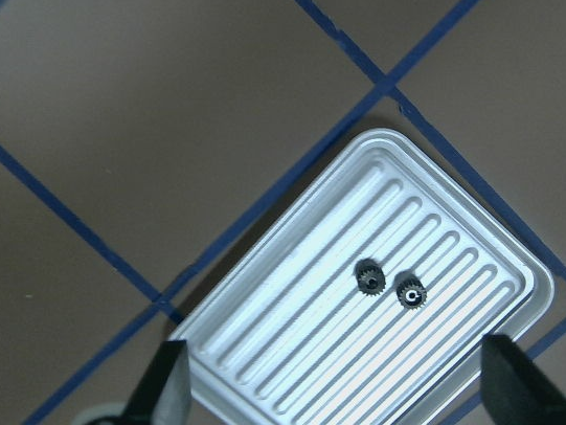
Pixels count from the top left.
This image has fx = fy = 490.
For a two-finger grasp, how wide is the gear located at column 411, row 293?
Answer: Looks like 0.8 inches.
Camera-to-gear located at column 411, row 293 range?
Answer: Maybe 14.7 inches.
